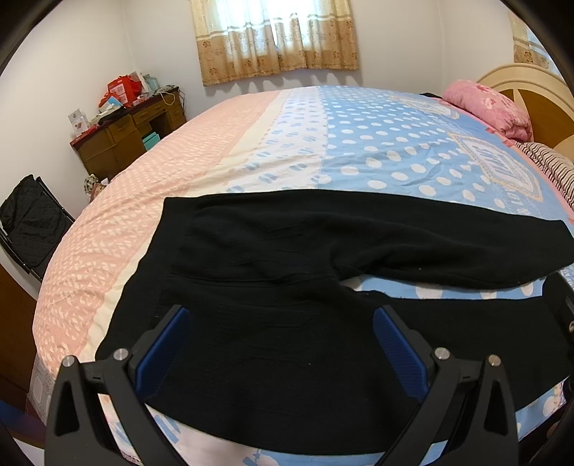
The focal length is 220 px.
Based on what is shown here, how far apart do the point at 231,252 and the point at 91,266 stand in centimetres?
23.9

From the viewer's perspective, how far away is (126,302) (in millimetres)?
190

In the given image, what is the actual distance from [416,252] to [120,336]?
1.017 feet

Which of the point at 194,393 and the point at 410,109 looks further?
the point at 410,109

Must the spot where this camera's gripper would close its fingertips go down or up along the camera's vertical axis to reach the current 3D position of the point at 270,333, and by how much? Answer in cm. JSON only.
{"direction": "down", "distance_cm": 3.7}

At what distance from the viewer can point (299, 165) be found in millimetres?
366

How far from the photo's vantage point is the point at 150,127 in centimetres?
161.1

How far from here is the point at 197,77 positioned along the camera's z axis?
168.4 cm

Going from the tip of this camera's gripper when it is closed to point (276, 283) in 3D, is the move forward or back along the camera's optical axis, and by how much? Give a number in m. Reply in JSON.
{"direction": "forward", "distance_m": 0.070}

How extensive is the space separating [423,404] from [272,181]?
1.107 feet

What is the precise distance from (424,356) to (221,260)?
20.5 cm

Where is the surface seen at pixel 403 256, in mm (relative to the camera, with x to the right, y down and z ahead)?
(123, 12, 196)

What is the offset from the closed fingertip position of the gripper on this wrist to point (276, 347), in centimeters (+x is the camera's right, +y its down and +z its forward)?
(-0.3, 4.7, 3.0)

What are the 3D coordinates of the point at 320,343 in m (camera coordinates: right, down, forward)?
(0.032, 0.077, 0.158)

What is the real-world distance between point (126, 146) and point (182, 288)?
5.902 feet

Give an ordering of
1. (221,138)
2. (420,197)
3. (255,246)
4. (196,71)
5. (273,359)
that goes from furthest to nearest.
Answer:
(196,71)
(221,138)
(420,197)
(255,246)
(273,359)

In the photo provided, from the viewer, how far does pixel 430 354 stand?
6.1 centimetres

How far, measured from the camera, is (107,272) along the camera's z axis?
23.3cm

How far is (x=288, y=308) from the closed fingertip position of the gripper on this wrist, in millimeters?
55

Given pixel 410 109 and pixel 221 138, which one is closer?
pixel 221 138

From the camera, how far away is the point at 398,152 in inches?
14.72

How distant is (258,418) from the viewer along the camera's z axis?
12.2cm

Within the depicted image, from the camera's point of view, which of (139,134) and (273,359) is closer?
(273,359)

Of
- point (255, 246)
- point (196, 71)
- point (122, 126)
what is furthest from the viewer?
point (196, 71)

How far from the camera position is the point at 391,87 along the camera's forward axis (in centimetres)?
151.4

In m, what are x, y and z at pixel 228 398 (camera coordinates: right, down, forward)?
(-0.039, 0.117, 0.134)

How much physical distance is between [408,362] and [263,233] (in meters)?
0.204
